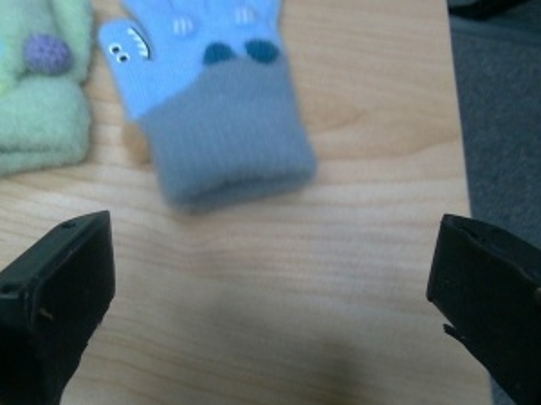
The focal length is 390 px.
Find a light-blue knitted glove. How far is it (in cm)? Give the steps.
Location: (197, 60)
Edges: (128, 113), (289, 77)
Size in pixels = sqrt((289 - 128)^2 + (113 - 77)^2) = 165 px
Real size ≈ 6.5 cm
Depth = focal length * real size / size in pixels = 390 * 6.5 / 165 = 15.4 cm
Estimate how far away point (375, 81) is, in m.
0.174
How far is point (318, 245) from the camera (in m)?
0.140
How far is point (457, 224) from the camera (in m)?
0.082
